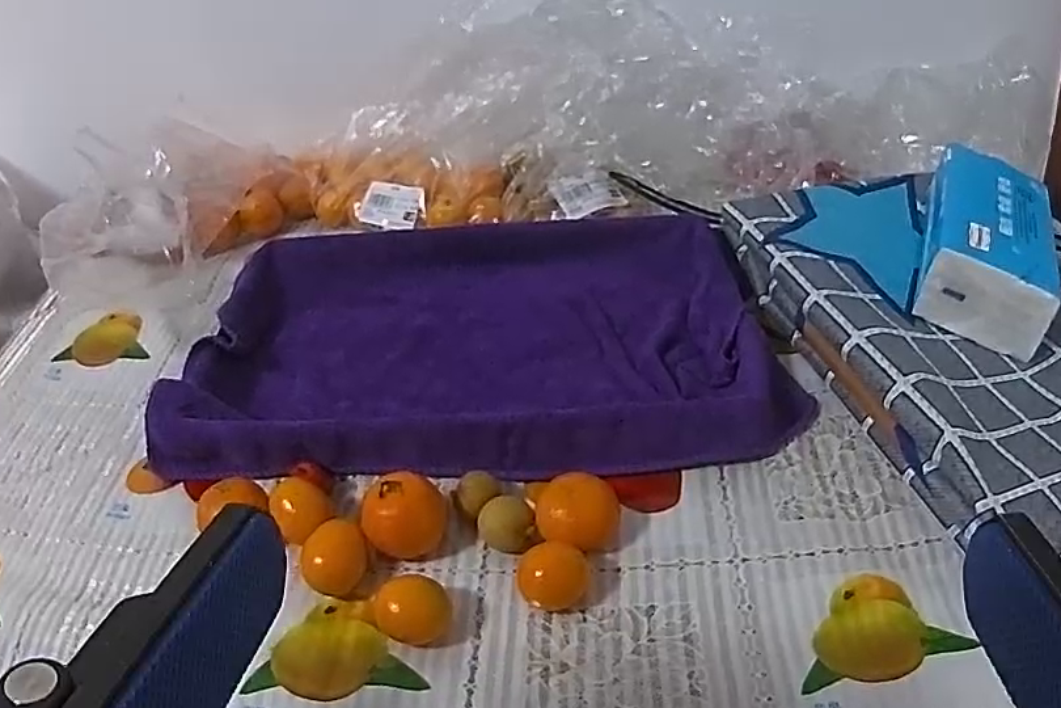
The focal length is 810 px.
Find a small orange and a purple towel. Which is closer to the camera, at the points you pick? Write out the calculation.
Small orange: pixel (577, 506), depth ≈ 36.9 cm
Purple towel: pixel (546, 346), depth ≈ 50.6 cm
Compare the depths: 36.9 < 50.6
Closer: small orange
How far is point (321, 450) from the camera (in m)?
0.404
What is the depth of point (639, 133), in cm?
66.0
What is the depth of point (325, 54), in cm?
67.2
